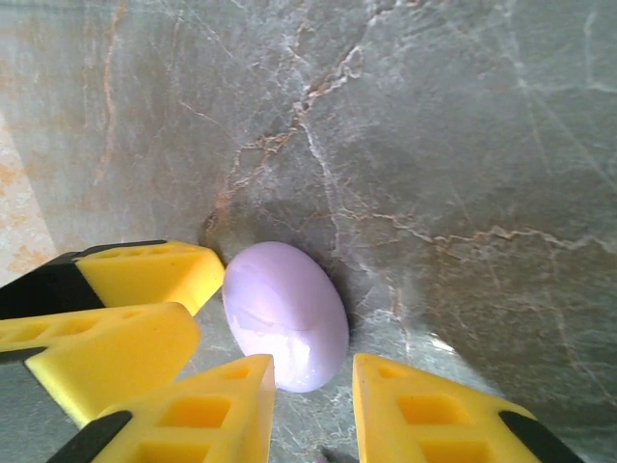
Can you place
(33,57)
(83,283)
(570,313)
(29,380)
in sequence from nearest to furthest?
(570,313) → (29,380) → (83,283) → (33,57)

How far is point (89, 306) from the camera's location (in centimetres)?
15.5

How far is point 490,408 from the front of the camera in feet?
0.21

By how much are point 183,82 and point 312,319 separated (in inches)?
4.06

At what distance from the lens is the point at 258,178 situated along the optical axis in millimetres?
128

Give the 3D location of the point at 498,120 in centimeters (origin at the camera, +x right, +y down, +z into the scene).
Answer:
(3.4, -2.0, 6.8)

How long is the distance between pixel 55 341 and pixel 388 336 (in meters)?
0.09

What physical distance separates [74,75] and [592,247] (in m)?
0.28

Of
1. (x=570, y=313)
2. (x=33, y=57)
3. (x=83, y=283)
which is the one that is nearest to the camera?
(x=570, y=313)

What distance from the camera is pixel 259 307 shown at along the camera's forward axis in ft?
0.37

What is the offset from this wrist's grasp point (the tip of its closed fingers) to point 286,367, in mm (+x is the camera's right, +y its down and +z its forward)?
(-8, 6, 18)

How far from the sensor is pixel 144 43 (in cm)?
15.8

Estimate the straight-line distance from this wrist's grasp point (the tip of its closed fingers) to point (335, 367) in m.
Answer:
0.02

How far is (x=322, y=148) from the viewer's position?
0.10 meters

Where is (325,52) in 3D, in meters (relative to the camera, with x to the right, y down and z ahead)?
(0.003, -0.043, 0.091)

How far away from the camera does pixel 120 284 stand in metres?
0.16

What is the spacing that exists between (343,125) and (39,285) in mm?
140

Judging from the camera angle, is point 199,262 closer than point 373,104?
No

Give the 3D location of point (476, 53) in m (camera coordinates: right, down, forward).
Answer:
(0.030, -0.031, 0.067)

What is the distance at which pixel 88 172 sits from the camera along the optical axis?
287 millimetres

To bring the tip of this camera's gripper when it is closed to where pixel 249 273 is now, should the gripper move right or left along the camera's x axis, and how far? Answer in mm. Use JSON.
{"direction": "left", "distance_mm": 20}

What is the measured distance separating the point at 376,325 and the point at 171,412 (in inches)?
2.37

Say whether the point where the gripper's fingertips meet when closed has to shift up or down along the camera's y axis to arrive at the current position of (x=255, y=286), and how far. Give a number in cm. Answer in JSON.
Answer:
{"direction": "up", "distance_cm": 1.8}

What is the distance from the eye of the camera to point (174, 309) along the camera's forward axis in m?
0.11

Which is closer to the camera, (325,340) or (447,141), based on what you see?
(447,141)

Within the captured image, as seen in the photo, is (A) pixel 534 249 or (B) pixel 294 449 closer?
(A) pixel 534 249
